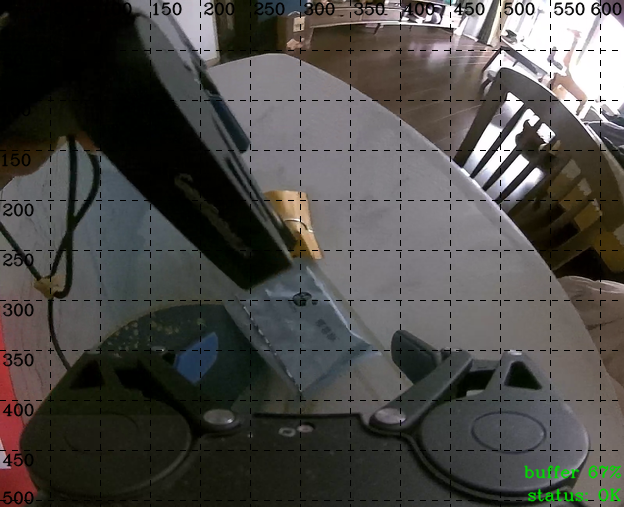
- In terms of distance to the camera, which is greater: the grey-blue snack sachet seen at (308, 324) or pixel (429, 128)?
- Pixel (429, 128)
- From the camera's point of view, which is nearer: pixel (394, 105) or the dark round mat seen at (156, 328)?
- The dark round mat seen at (156, 328)
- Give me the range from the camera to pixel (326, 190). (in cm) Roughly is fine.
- 24 cm
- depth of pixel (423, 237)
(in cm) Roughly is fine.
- 23 cm
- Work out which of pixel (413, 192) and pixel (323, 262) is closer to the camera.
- Pixel (323, 262)
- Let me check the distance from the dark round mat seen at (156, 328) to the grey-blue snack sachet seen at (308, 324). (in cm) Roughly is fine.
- 11 cm
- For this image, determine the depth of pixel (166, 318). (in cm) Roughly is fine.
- 19 cm
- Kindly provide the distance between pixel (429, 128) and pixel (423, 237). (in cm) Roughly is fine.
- 160 cm
